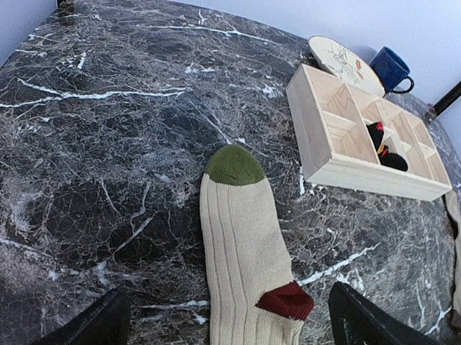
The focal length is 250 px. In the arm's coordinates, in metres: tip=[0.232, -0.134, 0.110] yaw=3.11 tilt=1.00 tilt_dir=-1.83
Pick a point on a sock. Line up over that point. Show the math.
Sock: at (260, 305)
Going straight down, the gripper lands at: (187, 304)
Offset right in the image ~ 0.060 m
Offset up in the image ~ -0.001 m
Image right, in the arm's axes = (cos(yaw), sin(yaw)) = (cos(3.11), sin(3.11)) = (-1.000, 0.032)
Image up, in the arm's axes = (-sin(yaw), cos(yaw)) = (-0.032, -1.000)
Move = offset right * image right + offset up * image up = 0.060 * (-1.000, 0.032) + (-0.001) * (-0.032, -1.000) = (-0.060, 0.003) m
Goal = tip + move = (0.232, -0.134) + (-0.060, 0.003) = (0.172, -0.131) m
Distance to move = sqrt((-0.060)**2 + 0.003**2) = 0.060 m
Lined up before moving (within 0.02 m)? 0.060 >= 0.02, so no
